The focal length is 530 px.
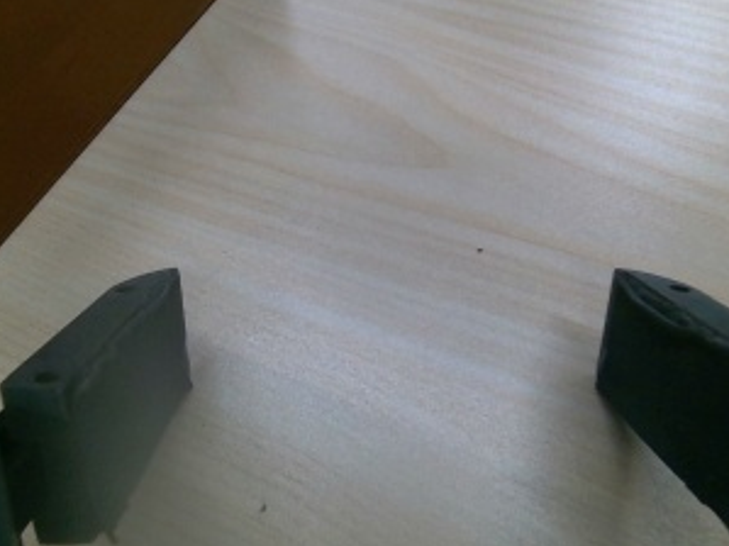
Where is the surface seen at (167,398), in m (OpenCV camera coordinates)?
(-0.032, 0.021, 0.086)

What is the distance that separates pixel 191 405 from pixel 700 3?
17.7 cm

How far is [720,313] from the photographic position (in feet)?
0.235

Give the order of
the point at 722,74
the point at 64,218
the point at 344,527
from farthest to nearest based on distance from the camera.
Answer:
1. the point at 722,74
2. the point at 64,218
3. the point at 344,527

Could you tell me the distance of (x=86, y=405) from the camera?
0.198 feet

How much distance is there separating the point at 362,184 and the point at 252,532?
76 millimetres

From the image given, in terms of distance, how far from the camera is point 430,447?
0.097 meters

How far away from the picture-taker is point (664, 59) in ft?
0.476

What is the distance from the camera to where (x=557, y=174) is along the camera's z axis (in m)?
0.126

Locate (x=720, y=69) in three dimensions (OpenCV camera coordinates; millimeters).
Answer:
(96, -55, 144)

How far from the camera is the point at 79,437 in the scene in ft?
0.195

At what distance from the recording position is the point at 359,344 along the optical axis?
0.106 metres

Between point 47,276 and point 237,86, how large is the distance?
0.067 metres

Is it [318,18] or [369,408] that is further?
[318,18]

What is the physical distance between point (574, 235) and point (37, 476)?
107 millimetres

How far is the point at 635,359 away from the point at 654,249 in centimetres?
4.7

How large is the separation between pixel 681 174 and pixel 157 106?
0.429ft

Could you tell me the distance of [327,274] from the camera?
0.113 m

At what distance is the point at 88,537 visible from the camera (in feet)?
0.210

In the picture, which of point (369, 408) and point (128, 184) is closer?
point (369, 408)

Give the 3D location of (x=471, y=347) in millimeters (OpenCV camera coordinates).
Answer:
(21, 15, 106)

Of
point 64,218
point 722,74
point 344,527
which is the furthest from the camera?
point 722,74

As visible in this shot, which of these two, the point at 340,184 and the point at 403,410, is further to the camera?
the point at 340,184
